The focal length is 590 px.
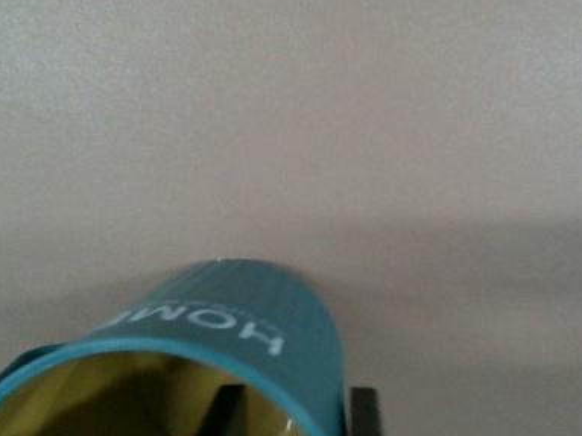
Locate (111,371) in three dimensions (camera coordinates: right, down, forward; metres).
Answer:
(-0.056, 0.049, 0.192)

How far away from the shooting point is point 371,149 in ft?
0.67

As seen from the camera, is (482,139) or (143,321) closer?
(143,321)

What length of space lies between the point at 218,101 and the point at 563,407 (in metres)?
0.17

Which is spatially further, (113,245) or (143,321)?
(113,245)

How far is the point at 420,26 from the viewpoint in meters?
0.20

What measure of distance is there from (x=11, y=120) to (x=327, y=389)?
0.14 meters

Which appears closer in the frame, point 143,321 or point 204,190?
point 143,321

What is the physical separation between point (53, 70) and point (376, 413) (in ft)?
0.50

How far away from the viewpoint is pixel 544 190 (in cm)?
20.4

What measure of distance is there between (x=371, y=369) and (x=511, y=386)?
0.174ft

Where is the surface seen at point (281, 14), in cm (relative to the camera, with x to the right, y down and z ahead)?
(-0.3, -6.9, 19.9)

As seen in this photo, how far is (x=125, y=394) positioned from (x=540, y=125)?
6.66 inches

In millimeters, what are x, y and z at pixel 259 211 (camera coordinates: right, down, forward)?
(-11, -2, 207)

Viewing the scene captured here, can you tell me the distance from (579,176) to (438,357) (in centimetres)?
8.3

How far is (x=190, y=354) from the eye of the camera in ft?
0.40

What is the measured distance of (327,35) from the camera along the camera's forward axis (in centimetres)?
19.9

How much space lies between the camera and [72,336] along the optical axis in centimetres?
21.4

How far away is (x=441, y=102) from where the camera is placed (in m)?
0.20

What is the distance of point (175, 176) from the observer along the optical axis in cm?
20.6

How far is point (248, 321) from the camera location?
0.475 ft
